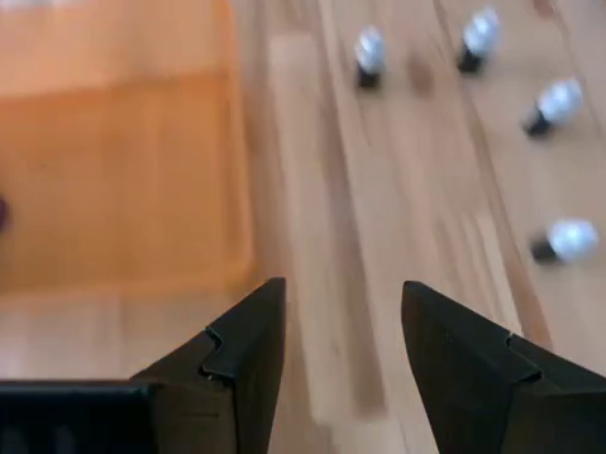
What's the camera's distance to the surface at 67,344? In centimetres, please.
26.2 cm
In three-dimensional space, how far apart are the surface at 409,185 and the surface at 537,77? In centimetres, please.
13.0 cm
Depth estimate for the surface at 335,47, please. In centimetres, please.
31.5 cm
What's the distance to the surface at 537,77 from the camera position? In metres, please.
0.298 m
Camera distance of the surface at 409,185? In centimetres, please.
28.4 cm
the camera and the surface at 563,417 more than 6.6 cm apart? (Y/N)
N
